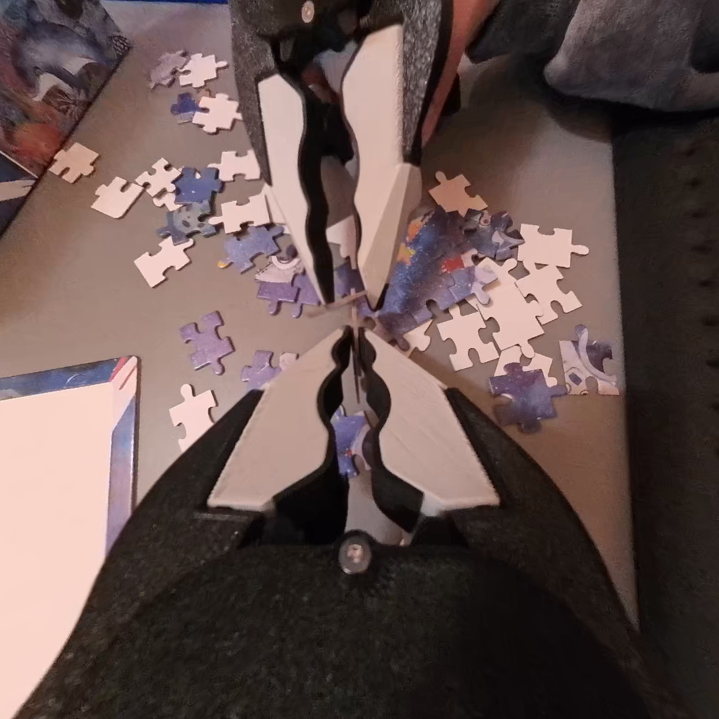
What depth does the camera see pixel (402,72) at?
106 millimeters from the camera.
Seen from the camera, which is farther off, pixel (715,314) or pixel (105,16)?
That's pixel (105,16).
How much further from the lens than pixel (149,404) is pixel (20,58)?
Depth difference is 28 millimeters.
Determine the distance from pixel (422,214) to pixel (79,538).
282 millimeters
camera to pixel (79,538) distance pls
About 168 millimeters from the camera.
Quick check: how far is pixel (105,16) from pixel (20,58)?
I get 84 millimeters.
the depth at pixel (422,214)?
I'd say 204 millimeters.
